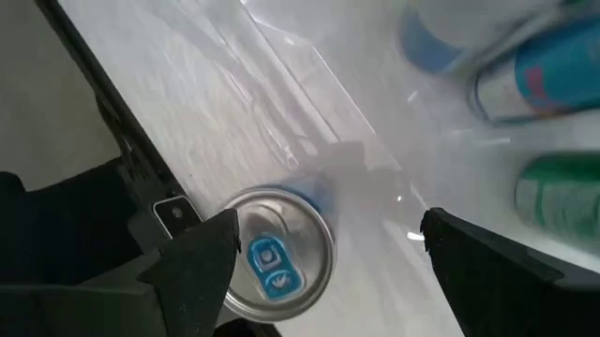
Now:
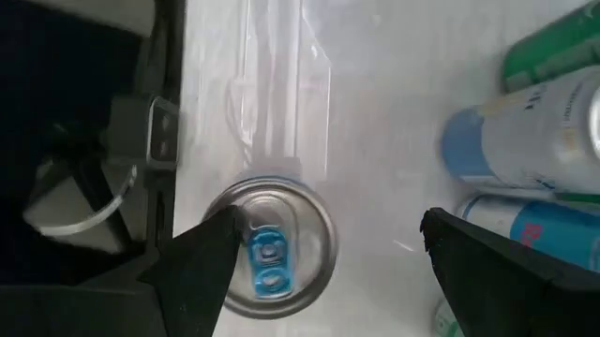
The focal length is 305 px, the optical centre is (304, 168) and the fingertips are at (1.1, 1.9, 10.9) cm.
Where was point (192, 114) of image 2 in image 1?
[195, 188]
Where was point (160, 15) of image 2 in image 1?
[119, 132]
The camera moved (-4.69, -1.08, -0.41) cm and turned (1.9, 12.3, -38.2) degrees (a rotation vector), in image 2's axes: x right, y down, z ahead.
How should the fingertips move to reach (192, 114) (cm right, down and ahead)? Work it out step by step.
Match in image 1: (195, 188)
Lens distortion: small
Without the rotation = (195, 188) rotated by (-1.9, -12.3, 38.2) degrees = (128, 98)
Shift in x = 128 − 192 = -64 px
Pixels from centre = 128 − 304 = -176 px
Depth = (focal length × move right − pixels from centre × move ahead) ÷ shift = (305 × (-4.69) − (-176) × (-0.41)) ÷ (-64) = (-1430.45 − 72.16) ÷ (-64) = -1502.61 ÷ (-64) = 23.5 cm
Right of the camera = (x − centre x) × depth ÷ focal length = (192 − 304) × 23.5 ÷ 305 = -8.6 cm
Down from the camera = (y − centre y) × depth ÷ focal length = (114 − 168) × 23.5 ÷ 305 = -4.2 cm
From the fingertips = (right, down, depth) − fingertips = (-8.6, -4.2, 23.5) − (1.1, 1.9, 10.9) = (-9.7, -6.1, 12.6) cm
Between the fingers? no
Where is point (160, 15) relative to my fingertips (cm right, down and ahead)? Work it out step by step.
Match in image 1: (119, 132)
Lens distortion: small
Without the rotation = (119, 132) rotated by (-1.9, -12.3, 38.2) degrees = (95, -8)
Shift in x = 95 − 160 = -65 px
Pixels from centre = 95 − 304 = -209 px
Depth = (focal length × move right − pixels from centre × move ahead) ÷ shift = (305 × (-4.69) − (-209) × (-0.41)) ÷ (-65) = (-1430.45 − 85.69) ÷ (-65) = -1516.14 ÷ (-65) = 23.3 cm
Right of the camera ≈ -11.2 cm
Down from the camera ≈ -11.8 cm
From the fingertips = (right, down, depth) − fingertips = (-11.2, -11.8, 23.3) − (1.1, 1.9, 10.9) = (-12.3, -13.7, 12.4) cm
Between the fingers? no
